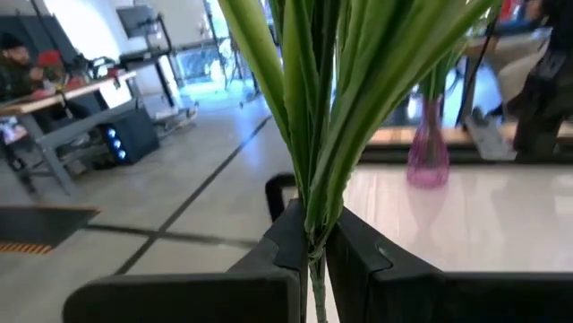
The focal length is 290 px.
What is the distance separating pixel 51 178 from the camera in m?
3.094

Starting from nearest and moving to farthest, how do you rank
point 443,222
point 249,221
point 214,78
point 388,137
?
point 443,222, point 388,137, point 249,221, point 214,78

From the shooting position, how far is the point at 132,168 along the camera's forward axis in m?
3.026

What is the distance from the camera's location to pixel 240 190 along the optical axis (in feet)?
7.384

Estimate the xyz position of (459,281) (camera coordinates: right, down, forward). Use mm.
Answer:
(21, 14, 35)

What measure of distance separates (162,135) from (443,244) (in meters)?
3.830

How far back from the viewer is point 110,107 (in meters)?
3.183

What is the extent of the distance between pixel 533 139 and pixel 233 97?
4.756m

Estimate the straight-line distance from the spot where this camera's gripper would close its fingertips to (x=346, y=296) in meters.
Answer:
0.040

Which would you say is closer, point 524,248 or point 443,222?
point 524,248

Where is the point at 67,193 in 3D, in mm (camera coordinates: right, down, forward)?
(-2098, 276, 2716)

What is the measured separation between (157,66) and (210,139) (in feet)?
4.952

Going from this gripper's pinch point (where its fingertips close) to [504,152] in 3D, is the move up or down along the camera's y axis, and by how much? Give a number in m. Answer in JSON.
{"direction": "up", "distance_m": 0.040}

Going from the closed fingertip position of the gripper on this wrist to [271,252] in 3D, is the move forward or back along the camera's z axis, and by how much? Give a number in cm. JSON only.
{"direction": "back", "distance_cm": 4.3}

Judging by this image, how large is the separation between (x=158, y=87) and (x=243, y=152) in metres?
2.262

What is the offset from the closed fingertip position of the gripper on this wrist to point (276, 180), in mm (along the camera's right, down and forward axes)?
(-34, 11, 417)

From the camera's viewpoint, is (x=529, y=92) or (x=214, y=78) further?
(x=214, y=78)

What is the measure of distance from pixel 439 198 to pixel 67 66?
12.236ft

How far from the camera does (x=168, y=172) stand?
276.2cm

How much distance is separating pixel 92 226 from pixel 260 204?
4.220ft

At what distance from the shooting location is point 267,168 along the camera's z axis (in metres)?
2.526

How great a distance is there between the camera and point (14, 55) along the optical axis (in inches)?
104.10

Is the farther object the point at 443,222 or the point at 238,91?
the point at 238,91

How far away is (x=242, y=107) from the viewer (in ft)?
14.197

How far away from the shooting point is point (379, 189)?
0.508 meters

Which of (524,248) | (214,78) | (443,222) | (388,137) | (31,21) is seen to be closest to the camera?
(524,248)

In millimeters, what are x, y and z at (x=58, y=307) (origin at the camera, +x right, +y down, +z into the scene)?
(-1213, 751, 1509)
